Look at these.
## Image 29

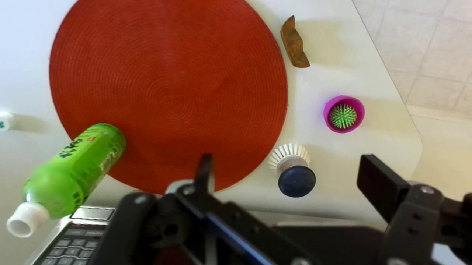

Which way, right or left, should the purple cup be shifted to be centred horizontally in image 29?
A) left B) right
A) left
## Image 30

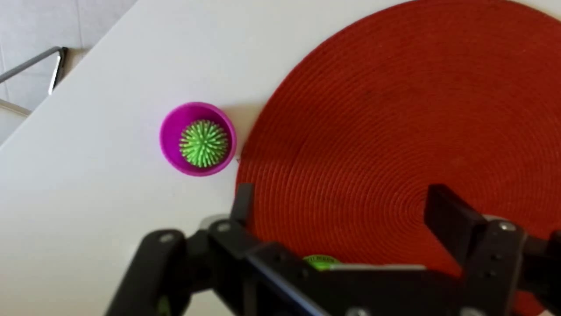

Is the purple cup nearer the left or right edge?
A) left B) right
A) left
